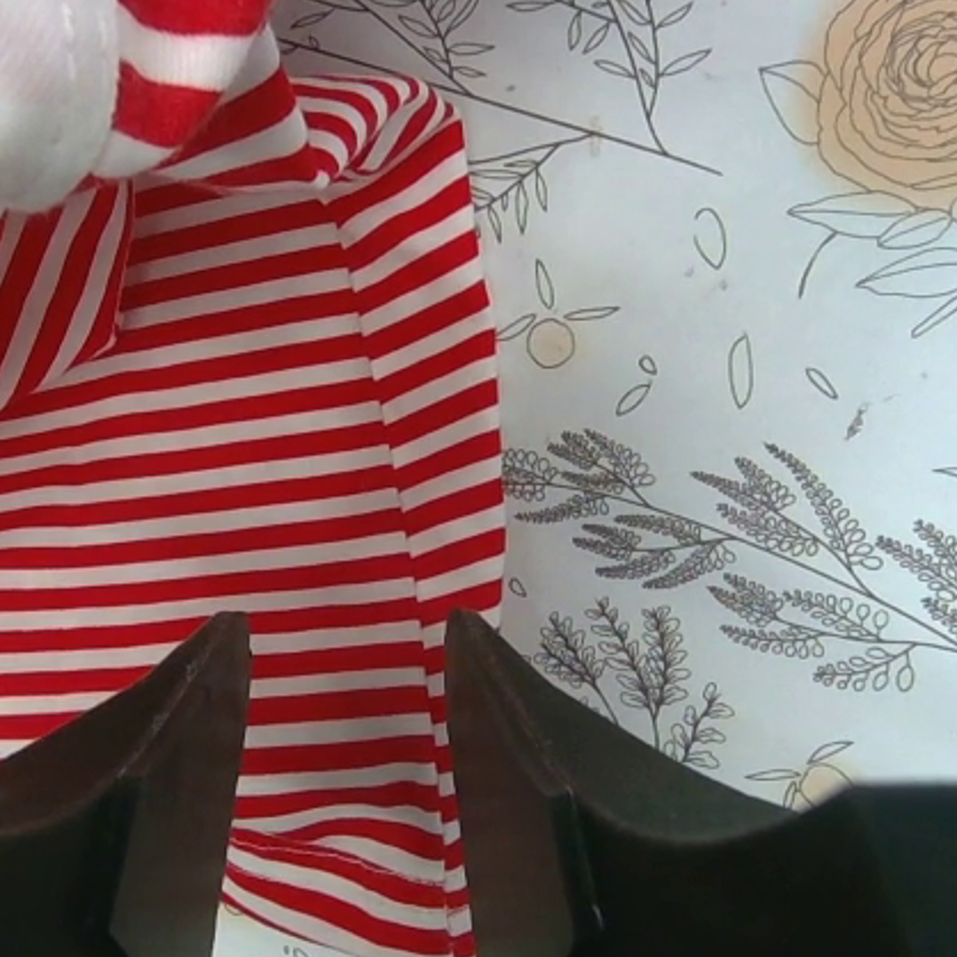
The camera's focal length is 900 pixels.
Question: I need the distance between the fingertips and the striped cloth at pixel (243,415).
Answer: 6.2 cm.

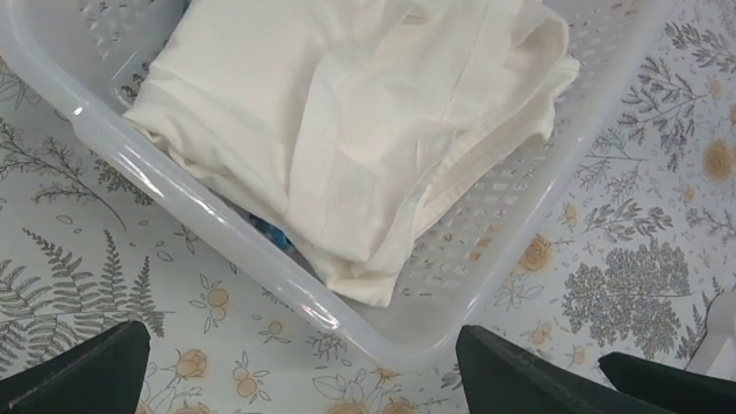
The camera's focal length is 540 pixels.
Question: I need the distance between the fingertips and the white basket at pixel (79,12).
Answer: 20.1 cm.

